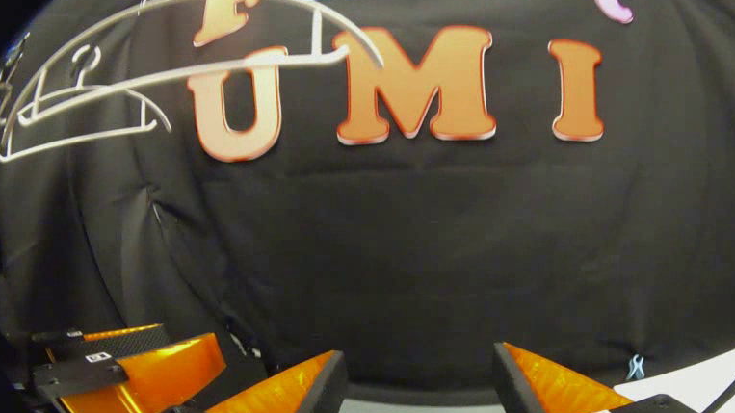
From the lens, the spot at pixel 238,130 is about 74.7 centimeters away.
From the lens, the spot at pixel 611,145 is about 62.8 centimeters away.
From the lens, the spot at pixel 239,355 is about 93.3 centimeters away.
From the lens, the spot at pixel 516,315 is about 73.0 centimeters away.
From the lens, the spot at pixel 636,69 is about 56.0 centimeters away.
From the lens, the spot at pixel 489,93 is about 64.4 centimeters away.
